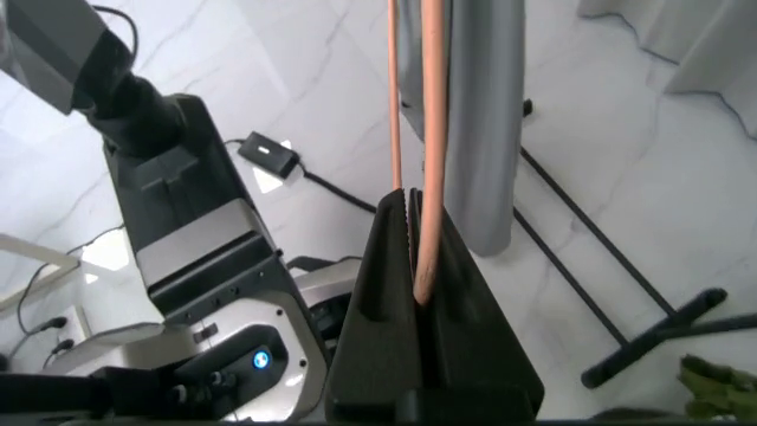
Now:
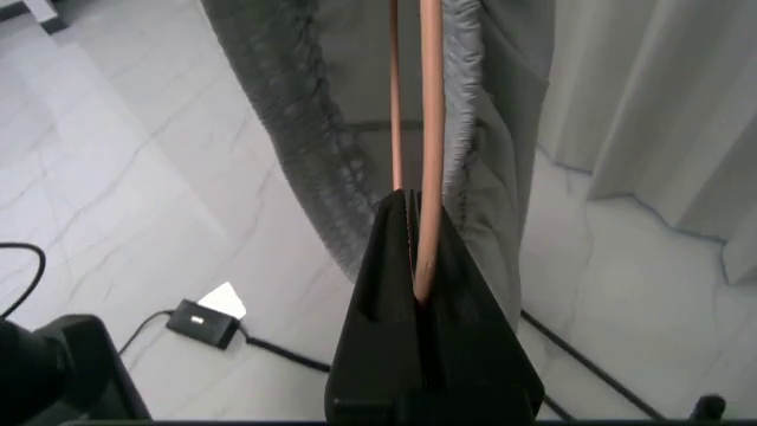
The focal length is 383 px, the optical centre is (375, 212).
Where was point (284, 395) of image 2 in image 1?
[331, 224]
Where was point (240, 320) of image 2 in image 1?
[300, 156]
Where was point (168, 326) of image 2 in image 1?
[239, 152]
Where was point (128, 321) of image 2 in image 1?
hidden
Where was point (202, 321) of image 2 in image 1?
[268, 152]
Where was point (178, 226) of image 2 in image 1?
[249, 66]
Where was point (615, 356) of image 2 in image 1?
[636, 243]
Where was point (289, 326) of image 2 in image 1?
[341, 168]
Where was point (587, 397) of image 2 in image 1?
[596, 270]
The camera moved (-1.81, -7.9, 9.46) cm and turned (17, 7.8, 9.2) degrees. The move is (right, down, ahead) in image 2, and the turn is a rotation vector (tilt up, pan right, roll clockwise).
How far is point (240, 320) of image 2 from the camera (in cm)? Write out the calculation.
In image 1: (300, 156)
Lens distortion: small
With the camera's turn undone = (300, 156) rotated by (-17, -7.8, -9.2) degrees = (244, 288)
Disparity in y = 288 - 320 = -32 px
Pixels from centre = 288 - 212 = 76 px
Depth = (focal length * move down - pixels from centre * move ahead) / disparity = (383 * (-7.9) - 76 * 9.46) / (-32) = (-3025.7 - 718.96) / (-32) = -3744.66 / (-32) = 117.0 cm
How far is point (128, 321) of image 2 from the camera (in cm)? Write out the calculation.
In image 1: hidden, so can't triangulate
Depth by eye: about 121.3 cm
